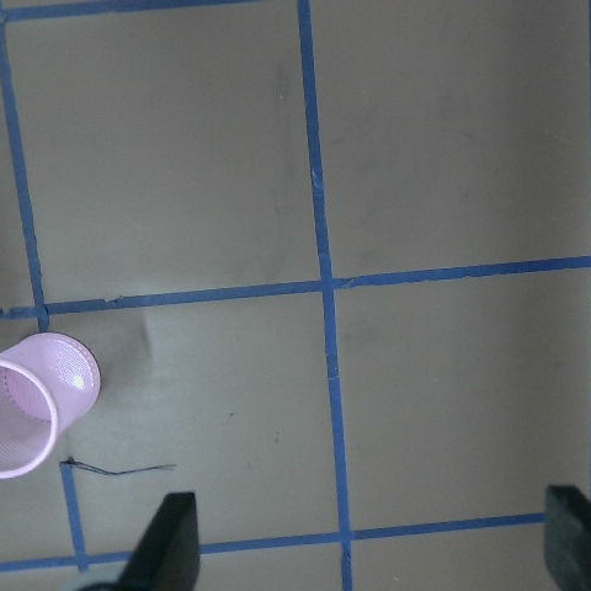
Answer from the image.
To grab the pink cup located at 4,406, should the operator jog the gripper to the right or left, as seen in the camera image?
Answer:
left
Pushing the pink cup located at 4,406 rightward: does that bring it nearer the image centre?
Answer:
yes
